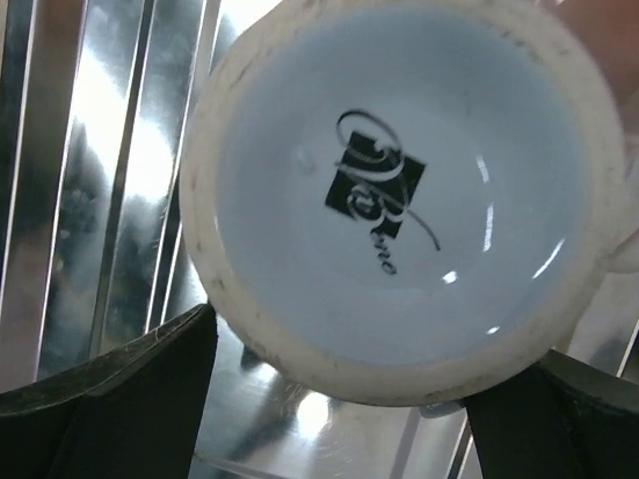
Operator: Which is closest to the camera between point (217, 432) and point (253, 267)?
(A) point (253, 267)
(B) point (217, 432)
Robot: A
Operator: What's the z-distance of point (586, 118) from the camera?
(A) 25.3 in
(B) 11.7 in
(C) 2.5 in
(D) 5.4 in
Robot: C
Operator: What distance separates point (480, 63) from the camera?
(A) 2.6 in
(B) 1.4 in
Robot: A
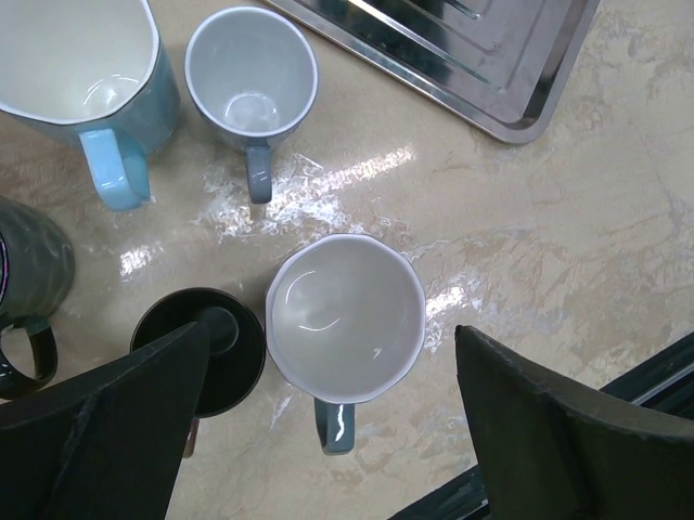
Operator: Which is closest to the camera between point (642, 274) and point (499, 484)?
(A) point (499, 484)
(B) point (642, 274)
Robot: A
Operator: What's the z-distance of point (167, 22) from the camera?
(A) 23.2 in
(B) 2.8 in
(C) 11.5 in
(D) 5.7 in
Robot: C
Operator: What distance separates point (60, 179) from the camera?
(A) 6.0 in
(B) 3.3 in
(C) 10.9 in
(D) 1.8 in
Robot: C
